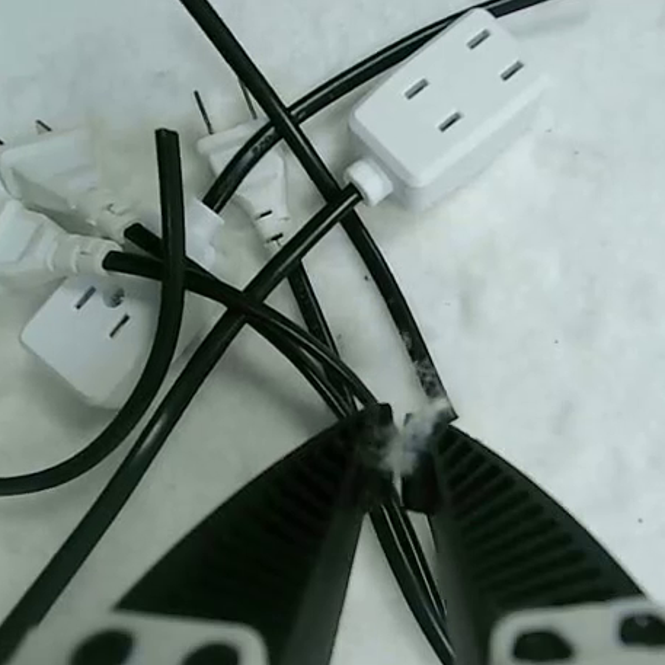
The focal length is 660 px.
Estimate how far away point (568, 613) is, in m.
0.079
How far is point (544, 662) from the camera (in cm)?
7.1
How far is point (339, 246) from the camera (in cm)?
18.4
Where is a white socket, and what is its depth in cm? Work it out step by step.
Position in the image: (447, 104)
Edge pixels: (384, 168), (520, 50)
Apparent size = sqrt((520 - 384)**2 + (168 - 50)**2) = 180 px
Real size ~ 4.6 cm
Distance from the camera = focal length * real size / apparent size = 660 * 4.6 / 180 = 16.9 cm
